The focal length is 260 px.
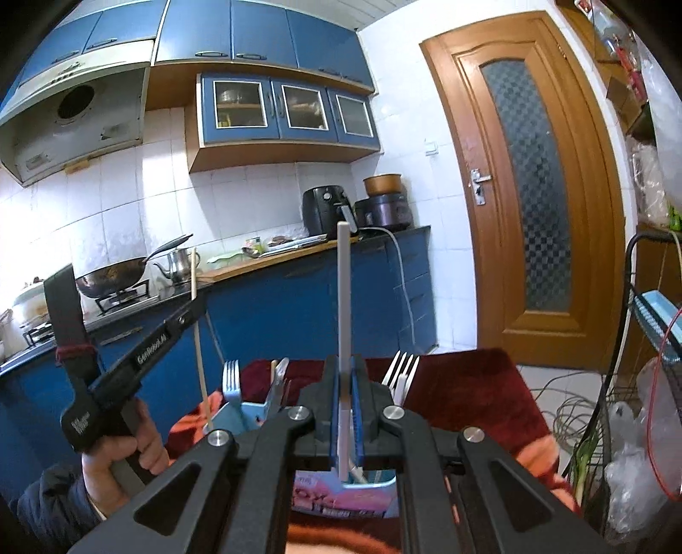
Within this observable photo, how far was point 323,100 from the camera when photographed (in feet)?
3.708

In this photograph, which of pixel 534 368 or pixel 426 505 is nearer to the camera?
pixel 426 505

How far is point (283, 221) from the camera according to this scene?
139.1 centimetres

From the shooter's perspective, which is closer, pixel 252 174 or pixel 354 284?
pixel 354 284

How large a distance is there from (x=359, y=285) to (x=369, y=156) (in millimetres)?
981

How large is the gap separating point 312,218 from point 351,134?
572 mm

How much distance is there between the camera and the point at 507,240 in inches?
41.13

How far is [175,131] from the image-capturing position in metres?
0.930

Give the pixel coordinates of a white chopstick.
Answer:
(343, 298)

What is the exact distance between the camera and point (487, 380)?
0.349m

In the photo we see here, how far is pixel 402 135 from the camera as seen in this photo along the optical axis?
1320 mm

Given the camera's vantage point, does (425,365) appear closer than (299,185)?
Yes

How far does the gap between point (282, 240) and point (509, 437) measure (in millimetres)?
1074

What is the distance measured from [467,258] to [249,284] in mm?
1124

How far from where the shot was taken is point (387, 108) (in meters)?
1.305

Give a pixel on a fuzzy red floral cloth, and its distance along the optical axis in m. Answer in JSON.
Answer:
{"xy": [469, 384], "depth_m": 0.356}

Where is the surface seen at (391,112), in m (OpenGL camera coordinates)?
(0.307, 1.130, -1.298)

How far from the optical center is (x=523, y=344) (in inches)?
43.32

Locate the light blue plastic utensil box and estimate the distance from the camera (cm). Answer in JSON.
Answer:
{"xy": [234, 414], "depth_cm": 25.8}

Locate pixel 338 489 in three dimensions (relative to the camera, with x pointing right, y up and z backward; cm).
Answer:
(-0.3, -16.2, -17.5)
